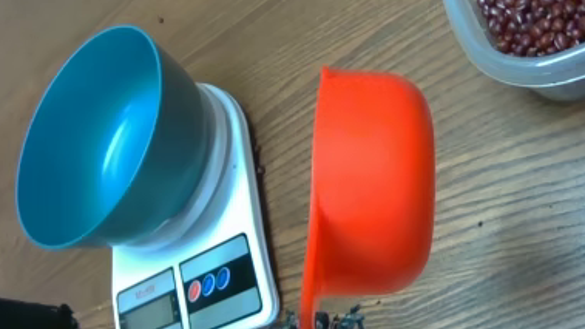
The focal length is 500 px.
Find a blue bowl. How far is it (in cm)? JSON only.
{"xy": [118, 139], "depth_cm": 42.8}
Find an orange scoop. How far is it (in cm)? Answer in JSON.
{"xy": [371, 220], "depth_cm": 10.7}
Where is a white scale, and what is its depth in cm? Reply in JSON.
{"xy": [193, 277], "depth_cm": 36.4}
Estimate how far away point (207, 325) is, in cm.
34.8
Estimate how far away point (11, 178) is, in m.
0.624
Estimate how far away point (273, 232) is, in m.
0.363
